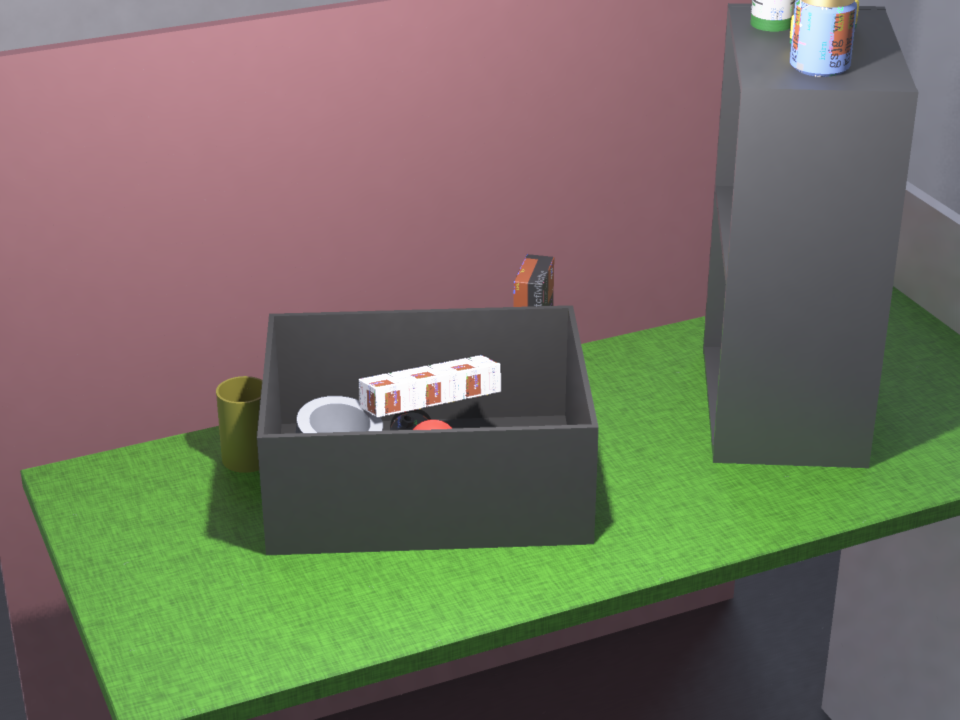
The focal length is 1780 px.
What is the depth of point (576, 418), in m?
2.278
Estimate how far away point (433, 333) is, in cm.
235.4
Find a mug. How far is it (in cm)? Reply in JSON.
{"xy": [239, 422], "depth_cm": 227.7}
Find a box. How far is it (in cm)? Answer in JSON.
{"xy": [429, 385], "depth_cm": 221.5}
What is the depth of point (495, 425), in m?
2.408
